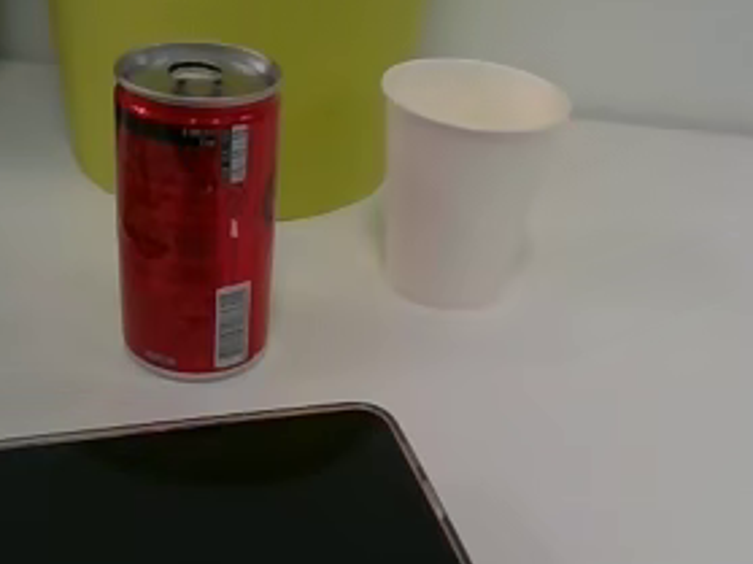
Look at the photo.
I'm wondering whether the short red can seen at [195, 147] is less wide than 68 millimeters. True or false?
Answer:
true
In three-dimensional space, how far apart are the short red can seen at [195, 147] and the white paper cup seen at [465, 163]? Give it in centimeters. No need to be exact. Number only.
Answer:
11
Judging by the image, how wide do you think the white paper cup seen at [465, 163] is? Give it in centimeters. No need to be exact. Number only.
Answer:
6
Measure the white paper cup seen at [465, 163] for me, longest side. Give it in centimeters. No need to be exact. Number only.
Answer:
10
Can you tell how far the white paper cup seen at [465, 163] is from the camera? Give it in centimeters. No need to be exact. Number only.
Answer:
38
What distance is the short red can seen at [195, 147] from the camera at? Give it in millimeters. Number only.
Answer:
320
